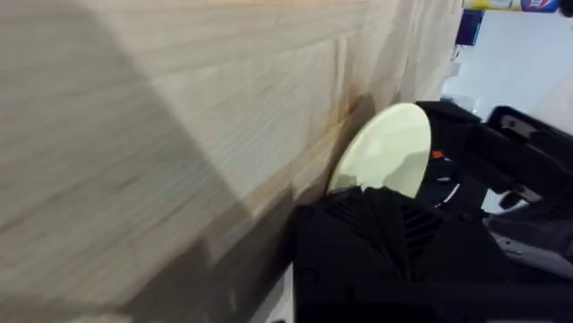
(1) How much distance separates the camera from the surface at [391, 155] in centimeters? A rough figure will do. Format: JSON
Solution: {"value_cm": 21}
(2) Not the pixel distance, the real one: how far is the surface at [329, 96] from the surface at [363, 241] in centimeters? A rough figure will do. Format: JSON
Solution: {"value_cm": 7}
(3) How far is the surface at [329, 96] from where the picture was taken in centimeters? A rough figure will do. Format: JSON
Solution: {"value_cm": 16}
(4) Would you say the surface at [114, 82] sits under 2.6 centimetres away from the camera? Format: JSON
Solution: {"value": false}
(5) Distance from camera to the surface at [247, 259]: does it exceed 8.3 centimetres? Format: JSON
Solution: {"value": true}
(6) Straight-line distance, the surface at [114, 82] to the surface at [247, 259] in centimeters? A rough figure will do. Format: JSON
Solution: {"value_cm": 9}
